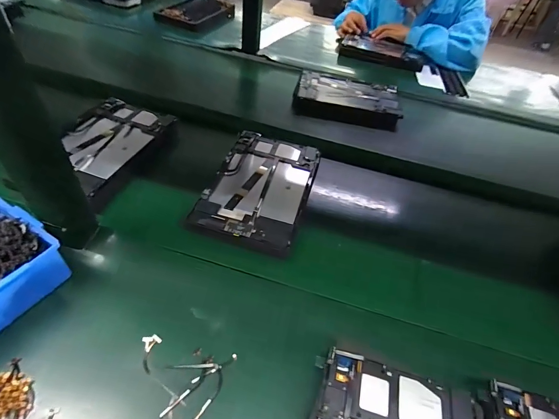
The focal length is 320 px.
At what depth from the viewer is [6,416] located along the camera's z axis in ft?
0.94

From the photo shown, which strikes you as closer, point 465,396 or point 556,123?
point 465,396

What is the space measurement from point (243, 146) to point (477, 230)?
515 millimetres

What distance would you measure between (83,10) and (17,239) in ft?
3.49

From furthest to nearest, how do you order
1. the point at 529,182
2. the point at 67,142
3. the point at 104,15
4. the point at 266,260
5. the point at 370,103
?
the point at 104,15, the point at 370,103, the point at 529,182, the point at 67,142, the point at 266,260

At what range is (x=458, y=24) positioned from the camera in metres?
0.94

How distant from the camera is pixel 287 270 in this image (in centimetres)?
43.2

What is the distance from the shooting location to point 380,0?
1.05 meters

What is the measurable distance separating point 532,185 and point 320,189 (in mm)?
401

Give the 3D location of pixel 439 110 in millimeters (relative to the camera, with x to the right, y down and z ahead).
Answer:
(416, -258, 827)

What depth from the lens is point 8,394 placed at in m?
0.30

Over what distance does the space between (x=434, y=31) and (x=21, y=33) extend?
1.18m

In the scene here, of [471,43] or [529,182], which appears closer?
[529,182]

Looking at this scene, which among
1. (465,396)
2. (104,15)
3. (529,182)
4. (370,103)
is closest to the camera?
(465,396)

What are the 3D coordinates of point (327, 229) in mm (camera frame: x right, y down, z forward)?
(74, 31, 496)

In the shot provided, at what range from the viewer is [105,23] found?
1.11 m

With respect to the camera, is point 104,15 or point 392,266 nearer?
point 392,266

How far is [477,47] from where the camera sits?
0.88 metres

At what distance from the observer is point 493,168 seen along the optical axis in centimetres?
66.2

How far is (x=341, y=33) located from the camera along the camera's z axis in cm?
100.5

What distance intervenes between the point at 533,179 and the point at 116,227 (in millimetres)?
720

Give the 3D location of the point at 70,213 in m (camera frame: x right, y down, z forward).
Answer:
(-0.249, 0.005, 0.380)

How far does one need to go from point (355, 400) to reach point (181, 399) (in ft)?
0.56
